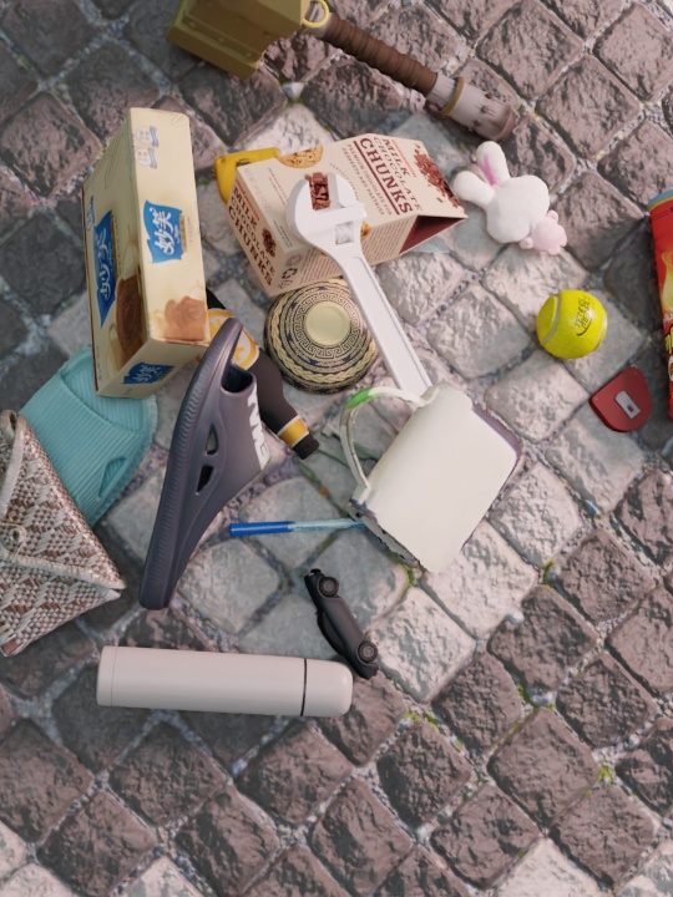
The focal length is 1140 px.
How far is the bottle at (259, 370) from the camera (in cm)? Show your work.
Edge pixels: (206, 288), (308, 456)
Real size ~ 18.0 cm
Apparent size = sqrt((308 - 206)**2 + (456 - 288)**2) = 197 px
Distance = focal length * real size / apparent size = 1140 * 18.0 / 197 = 104.2 cm
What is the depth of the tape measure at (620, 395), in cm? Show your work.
Edge pixels: (596, 414), (644, 375)
Real size ~ 6.0 cm
Apparent size = sqrt((644 - 596)**2 + (414 - 375)**2) = 62 px
Distance = focal length * real size / apparent size = 1140 * 6.0 / 62 = 110.3 cm
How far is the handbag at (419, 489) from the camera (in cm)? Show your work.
Edge pixels: (343, 407), (488, 511)
Real size ~ 16.1 cm
Apparent size = sqrt((488 - 343)**2 + (511 - 407)**2) = 178 px
Distance = focal length * real size / apparent size = 1140 * 16.1 / 178 = 103.1 cm
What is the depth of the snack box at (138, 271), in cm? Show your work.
Edge pixels: (131, 108), (155, 392)
Real size ~ 24.7 cm
Apparent size = sqrt((155 - 131)**2 + (392 - 108)**2) = 285 px
Distance = focal length * real size / apparent size = 1140 * 24.7 / 285 = 98.8 cm
